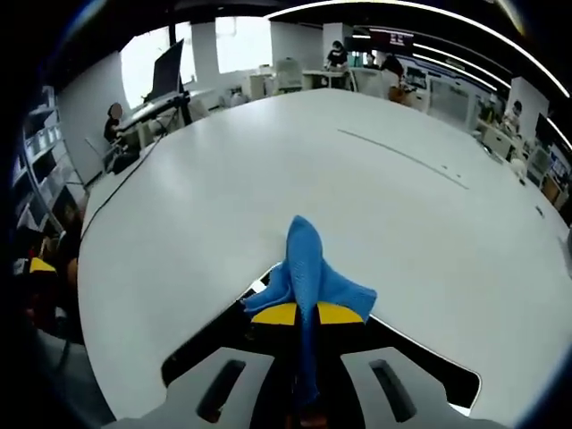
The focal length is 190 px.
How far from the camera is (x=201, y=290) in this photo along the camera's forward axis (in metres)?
0.14

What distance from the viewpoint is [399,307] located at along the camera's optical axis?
0.405ft

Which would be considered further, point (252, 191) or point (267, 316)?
point (252, 191)

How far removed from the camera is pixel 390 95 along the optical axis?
1.50 meters

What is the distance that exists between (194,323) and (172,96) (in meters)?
0.75

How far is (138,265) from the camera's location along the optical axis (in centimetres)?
15.0

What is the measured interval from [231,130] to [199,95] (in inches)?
72.83

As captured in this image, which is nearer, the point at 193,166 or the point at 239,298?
the point at 239,298

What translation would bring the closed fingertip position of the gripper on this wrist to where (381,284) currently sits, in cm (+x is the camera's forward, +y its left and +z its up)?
(1.1, -5.8, 0.1)

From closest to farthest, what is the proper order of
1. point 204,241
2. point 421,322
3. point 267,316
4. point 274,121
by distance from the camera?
point 267,316, point 421,322, point 204,241, point 274,121

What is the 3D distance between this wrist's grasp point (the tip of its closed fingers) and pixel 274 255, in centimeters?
5.3

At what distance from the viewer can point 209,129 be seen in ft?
1.40

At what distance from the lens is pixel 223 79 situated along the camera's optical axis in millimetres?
3510

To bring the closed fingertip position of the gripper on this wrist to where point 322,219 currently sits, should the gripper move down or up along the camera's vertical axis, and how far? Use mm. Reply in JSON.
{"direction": "up", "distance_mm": 55}

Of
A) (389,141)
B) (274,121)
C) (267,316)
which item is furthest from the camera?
(274,121)

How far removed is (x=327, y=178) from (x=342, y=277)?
0.15 metres

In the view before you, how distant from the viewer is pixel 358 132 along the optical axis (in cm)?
36.4

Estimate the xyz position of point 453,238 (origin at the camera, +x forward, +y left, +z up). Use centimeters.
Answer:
(16.6, -18.3, -2.3)

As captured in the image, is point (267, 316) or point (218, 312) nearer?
point (267, 316)

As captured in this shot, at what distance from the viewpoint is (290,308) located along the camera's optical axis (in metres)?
0.10

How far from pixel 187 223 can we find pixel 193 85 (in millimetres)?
4966

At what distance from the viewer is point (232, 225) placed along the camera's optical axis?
189mm

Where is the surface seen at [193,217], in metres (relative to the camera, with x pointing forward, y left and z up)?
(0.198, 0.122, 0.001)

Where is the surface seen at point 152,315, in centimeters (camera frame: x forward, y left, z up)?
(11.6, 13.1, -8.8)

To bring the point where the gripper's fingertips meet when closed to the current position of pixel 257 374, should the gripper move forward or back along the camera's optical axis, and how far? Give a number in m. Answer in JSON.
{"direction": "back", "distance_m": 0.081}

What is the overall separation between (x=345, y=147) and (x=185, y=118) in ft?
2.61

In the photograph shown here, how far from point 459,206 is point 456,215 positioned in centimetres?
3.2
